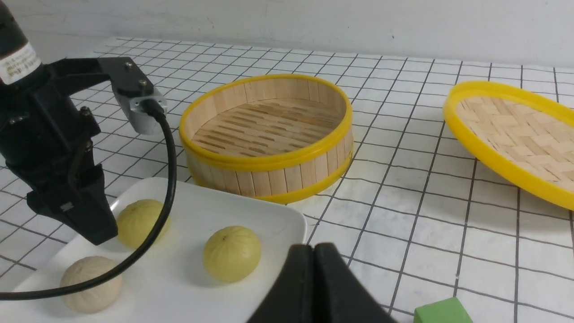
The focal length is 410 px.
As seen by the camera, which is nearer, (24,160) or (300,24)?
(24,160)

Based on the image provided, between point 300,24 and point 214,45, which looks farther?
point 214,45

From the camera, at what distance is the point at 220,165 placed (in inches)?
17.60

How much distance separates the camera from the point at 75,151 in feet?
0.976

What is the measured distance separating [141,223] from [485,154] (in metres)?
0.336

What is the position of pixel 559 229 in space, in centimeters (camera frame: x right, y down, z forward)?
(26.5, 6.1, 41.1)

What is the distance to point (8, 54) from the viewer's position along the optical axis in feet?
0.811

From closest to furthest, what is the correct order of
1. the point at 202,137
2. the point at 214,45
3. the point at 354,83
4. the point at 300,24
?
the point at 202,137 < the point at 354,83 < the point at 300,24 < the point at 214,45

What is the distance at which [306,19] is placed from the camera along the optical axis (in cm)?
83.0

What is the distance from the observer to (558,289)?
1.168ft

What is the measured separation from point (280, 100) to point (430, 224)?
0.953ft

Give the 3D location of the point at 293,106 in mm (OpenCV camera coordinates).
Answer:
(-3, -92, 593)

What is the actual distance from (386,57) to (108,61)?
0.606 meters

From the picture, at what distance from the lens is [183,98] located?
73.5 cm

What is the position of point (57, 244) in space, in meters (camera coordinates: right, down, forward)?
(-0.271, 0.086, 0.466)

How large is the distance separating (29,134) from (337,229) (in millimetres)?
291

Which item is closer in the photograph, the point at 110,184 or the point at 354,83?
the point at 110,184

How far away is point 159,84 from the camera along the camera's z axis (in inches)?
31.34

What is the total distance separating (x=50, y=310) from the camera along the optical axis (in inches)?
14.84

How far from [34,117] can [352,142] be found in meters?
0.355

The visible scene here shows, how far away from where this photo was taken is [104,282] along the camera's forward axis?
330 millimetres

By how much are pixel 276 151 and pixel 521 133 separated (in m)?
0.299

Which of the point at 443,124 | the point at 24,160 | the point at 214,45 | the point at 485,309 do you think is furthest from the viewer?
the point at 214,45
